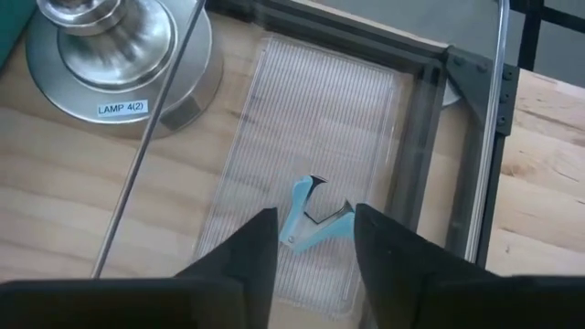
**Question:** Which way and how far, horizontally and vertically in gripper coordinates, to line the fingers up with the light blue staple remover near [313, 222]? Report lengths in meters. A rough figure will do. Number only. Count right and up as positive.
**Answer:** [0.01, -0.06]

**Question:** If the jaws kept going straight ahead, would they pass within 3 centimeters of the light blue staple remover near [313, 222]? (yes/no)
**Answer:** no

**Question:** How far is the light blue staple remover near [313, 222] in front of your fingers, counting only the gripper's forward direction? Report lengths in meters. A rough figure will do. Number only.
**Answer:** 0.10

